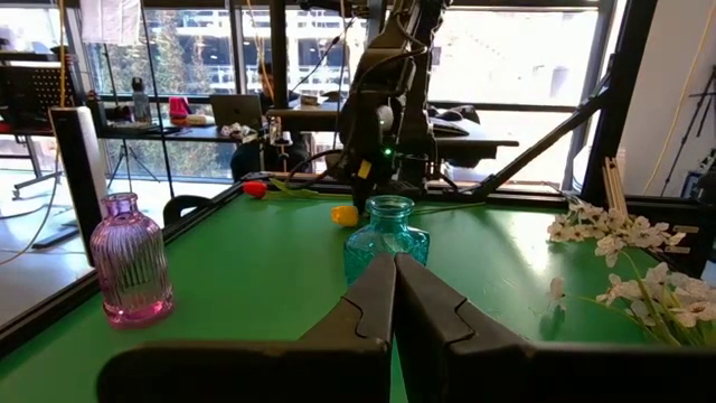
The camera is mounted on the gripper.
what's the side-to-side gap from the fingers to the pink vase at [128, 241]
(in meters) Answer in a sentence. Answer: The left/right gap between the gripper fingers and the pink vase at [128, 241] measures 0.233m left.
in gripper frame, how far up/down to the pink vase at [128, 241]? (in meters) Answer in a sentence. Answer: The gripper's vertical error to the pink vase at [128, 241], expressed in its own frame, is 0.093m down.
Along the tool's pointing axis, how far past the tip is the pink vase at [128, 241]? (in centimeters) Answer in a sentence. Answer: The approach depth from the fingertips to the pink vase at [128, 241] is about 21.2cm.
